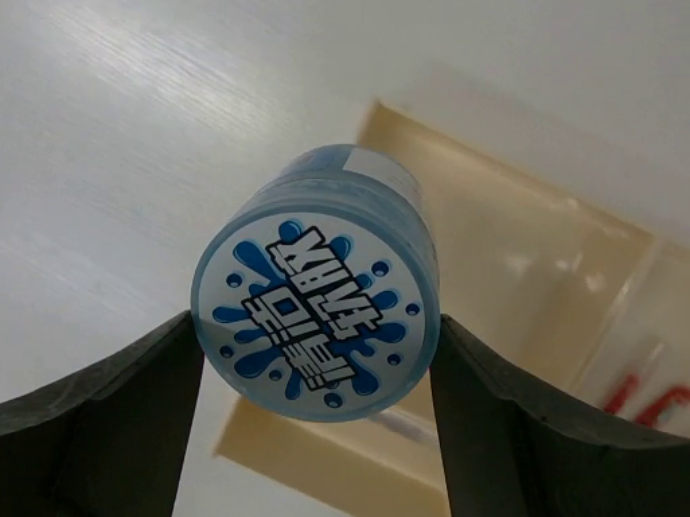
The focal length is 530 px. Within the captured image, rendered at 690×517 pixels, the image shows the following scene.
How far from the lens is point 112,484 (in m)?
0.088

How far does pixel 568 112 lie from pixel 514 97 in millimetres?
35

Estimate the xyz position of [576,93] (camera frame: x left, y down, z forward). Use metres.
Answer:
(-0.143, -0.102, 0.327)

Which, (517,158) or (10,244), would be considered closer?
(517,158)

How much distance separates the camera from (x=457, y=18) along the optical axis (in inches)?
12.63

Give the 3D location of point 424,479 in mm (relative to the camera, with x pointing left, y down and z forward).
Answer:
(-57, 158, 378)

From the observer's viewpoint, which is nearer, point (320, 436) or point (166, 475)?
point (166, 475)

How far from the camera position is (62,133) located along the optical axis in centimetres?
34.4

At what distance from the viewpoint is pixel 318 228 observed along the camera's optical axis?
0.398 ft

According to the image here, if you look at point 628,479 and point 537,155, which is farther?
point 537,155

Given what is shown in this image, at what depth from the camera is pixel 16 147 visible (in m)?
0.347

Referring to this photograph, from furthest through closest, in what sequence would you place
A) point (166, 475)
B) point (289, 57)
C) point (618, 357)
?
point (618, 357) → point (289, 57) → point (166, 475)

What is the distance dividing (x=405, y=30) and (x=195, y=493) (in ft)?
1.171

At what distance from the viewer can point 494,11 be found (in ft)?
1.047

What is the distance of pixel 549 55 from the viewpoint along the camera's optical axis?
323 millimetres

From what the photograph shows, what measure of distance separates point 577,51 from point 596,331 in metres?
0.170

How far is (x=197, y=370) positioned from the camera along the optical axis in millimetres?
138

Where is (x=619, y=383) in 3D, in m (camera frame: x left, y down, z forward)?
(-0.186, 0.084, 0.359)

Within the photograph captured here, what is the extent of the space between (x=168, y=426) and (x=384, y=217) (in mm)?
68

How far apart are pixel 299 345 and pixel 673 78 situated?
31.3cm

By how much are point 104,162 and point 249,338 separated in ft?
0.866

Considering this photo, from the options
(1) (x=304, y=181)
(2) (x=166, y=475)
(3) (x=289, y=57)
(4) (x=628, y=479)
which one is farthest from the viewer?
(3) (x=289, y=57)

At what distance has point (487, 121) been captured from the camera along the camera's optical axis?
0.332 meters
